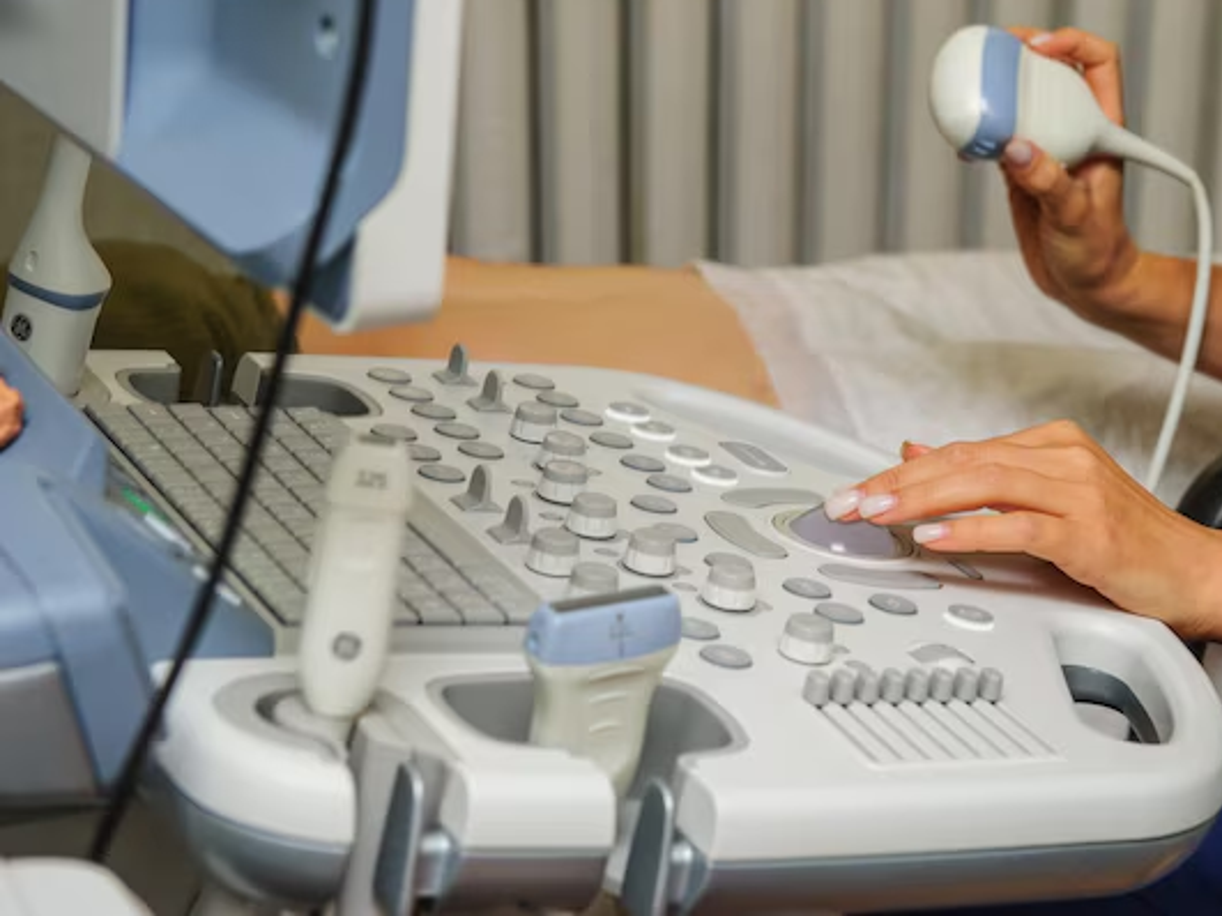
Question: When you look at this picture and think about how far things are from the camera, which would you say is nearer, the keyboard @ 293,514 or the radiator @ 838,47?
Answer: The keyboard sits closer.

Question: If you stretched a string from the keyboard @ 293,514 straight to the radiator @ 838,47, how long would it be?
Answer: Roughly 149.9 centimeters.

